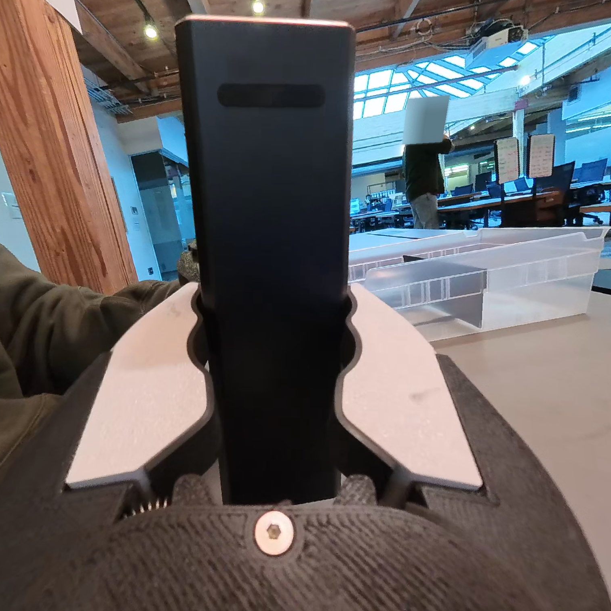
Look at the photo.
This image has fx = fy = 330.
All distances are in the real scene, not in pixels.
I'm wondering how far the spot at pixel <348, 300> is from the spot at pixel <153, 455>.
7.9 centimetres.
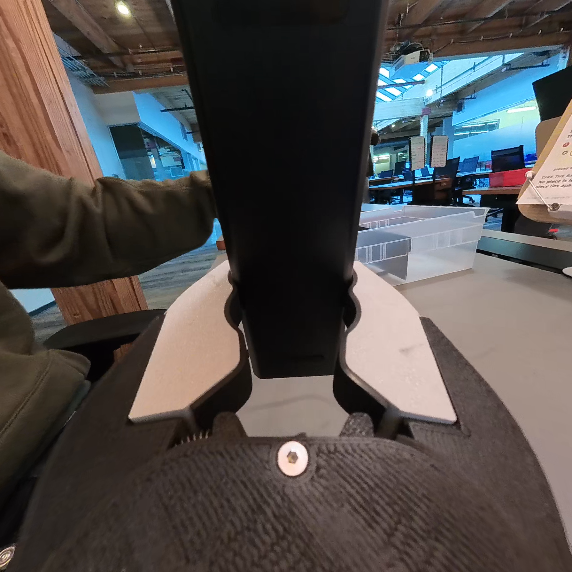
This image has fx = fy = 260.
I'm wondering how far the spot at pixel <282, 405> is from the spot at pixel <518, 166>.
482.3 centimetres.
